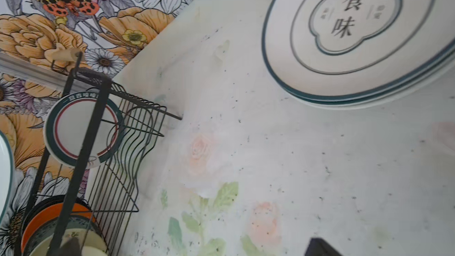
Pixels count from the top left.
- how far do my fingers have to go to hit the white plate at (383, 1), each way
[cm] A rough figure will do. Don't use digits.
- seventeen centimetres right, then eight centimetres up, then sixteen centimetres forward
